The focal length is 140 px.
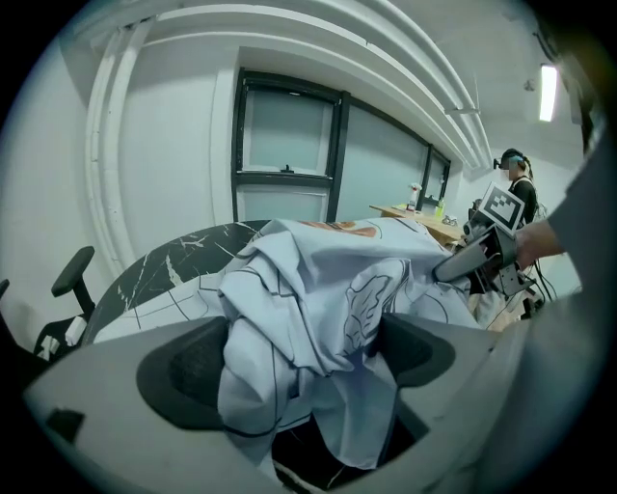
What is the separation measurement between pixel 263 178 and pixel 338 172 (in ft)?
2.233

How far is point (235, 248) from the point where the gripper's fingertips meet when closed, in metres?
0.340

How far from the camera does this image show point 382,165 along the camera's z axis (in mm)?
1467

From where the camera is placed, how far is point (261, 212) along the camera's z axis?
124.7cm

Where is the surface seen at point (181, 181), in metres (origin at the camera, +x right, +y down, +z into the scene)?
(-0.729, -0.365, 0.654)

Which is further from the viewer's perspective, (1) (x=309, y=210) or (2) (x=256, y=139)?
(1) (x=309, y=210)

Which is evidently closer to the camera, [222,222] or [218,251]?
[218,251]

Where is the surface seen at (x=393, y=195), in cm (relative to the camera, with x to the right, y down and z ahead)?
(115.5, -65.7, 172.2)

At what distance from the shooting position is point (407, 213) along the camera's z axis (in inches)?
40.71

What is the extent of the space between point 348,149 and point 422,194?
5.030 ft

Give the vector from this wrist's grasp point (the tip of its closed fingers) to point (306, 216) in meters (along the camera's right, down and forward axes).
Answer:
(-0.018, -0.332, 1.319)

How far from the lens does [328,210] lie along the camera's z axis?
143.3cm

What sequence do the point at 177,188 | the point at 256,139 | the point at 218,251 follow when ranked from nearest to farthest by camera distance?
1. the point at 218,251
2. the point at 177,188
3. the point at 256,139

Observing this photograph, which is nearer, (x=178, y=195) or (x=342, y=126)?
(x=178, y=195)

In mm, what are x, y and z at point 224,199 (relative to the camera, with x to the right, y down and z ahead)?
(-503, -276, 796)

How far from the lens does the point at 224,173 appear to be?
0.731 meters

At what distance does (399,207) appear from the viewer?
3.929 feet

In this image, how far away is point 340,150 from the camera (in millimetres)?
1165

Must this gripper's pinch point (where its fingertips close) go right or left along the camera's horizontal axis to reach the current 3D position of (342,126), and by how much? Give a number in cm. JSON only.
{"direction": "right", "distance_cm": 30.9}

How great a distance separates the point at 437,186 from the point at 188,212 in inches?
139.90

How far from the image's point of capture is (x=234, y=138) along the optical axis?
0.852 m

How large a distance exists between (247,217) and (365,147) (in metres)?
1.387

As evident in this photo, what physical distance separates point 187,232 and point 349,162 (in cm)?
149.7

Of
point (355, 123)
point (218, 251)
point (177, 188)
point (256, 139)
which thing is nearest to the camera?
point (218, 251)

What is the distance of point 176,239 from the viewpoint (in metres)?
0.386

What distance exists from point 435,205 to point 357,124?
7.452 ft
